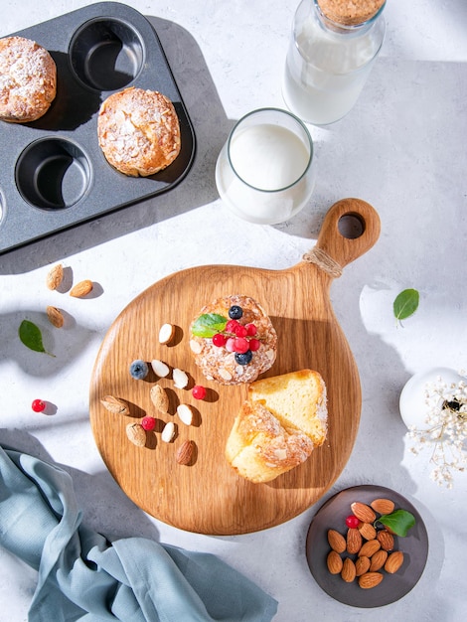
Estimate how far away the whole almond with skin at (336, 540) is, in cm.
64.9
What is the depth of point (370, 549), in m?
0.650
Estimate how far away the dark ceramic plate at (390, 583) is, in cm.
65.7
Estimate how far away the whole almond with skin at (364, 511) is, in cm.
65.2
